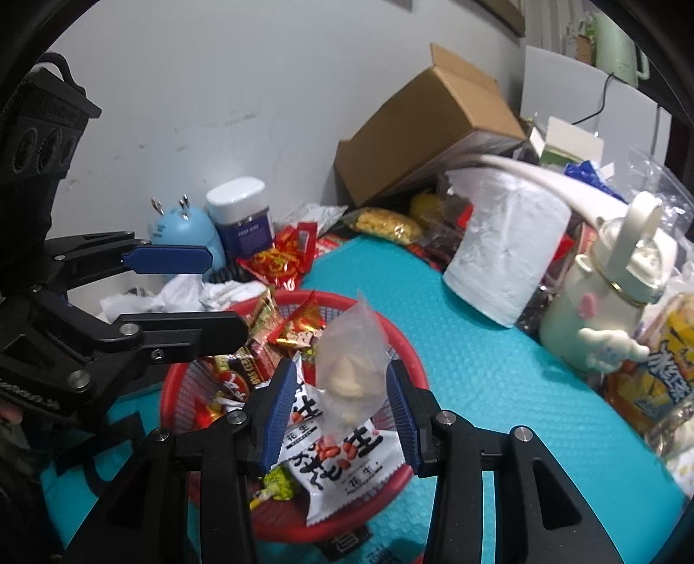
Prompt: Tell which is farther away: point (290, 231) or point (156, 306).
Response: Point (290, 231) is farther.

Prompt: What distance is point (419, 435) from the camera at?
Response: I'd say 70 mm.

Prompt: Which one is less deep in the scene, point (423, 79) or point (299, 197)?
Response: The closer one is point (423, 79).

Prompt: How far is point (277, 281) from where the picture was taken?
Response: It's about 270 mm away.

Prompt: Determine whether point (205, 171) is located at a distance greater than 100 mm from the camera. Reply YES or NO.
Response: YES

